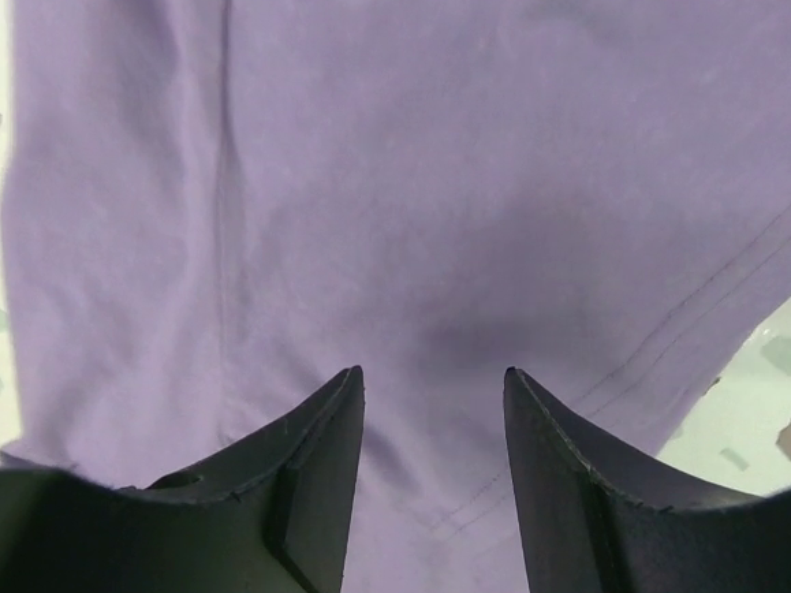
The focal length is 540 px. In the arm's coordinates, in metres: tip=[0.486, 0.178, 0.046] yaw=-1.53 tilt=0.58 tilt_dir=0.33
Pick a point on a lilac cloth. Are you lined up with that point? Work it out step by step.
Lilac cloth: pixel (436, 183)
Going straight down, the gripper lands at: (451, 338)
Error right in the picture: about -0.004 m
Error up in the picture: about 0.050 m
Picture right, in the arm's axes = (cos(yaw), sin(yaw)) = (cos(-1.53), sin(-1.53)) = (0.041, -0.999)
Picture up, in the arm's axes = (-sin(yaw), cos(yaw)) = (0.999, 0.041)
Move = error right * picture right + error up * picture up = -0.004 * (0.041, -0.999) + 0.050 * (0.999, 0.041) = (0.050, 0.006) m
Goal = tip + move = (0.486, 0.178) + (0.050, 0.006) = (0.536, 0.184) m
Length of the move = sqrt(0.050^2 + 0.006^2) = 0.050 m
Lined up (within 0.02 m)? 0.050 >= 0.02, so no
